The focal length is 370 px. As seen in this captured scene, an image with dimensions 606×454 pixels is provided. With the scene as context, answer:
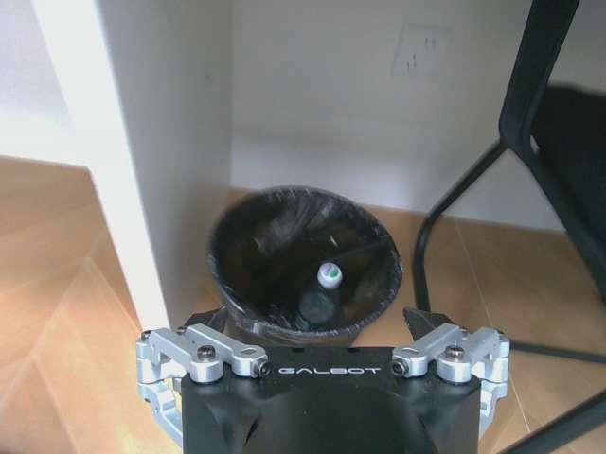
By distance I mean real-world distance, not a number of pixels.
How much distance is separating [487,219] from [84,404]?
982mm

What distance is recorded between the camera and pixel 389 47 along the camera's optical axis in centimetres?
67.5

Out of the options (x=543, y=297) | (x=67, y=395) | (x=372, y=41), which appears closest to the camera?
(x=67, y=395)

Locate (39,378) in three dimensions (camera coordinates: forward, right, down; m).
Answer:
(0.583, -0.413, 0.238)

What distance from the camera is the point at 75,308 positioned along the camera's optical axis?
2.228ft

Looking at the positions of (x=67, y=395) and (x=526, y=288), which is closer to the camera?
(x=67, y=395)

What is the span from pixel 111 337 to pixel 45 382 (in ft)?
0.365

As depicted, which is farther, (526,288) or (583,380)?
(526,288)

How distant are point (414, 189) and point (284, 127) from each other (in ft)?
1.171

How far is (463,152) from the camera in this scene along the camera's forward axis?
83.0 cm

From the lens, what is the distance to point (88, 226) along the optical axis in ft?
2.694

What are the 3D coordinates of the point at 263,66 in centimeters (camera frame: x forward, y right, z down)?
(72.0, -6.9, -31.8)

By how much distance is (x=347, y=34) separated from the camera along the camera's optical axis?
2.182ft

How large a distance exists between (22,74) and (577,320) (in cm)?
133.9

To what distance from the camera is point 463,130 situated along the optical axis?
0.791 meters

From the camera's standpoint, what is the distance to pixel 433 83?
71.6cm

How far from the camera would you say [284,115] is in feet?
2.602
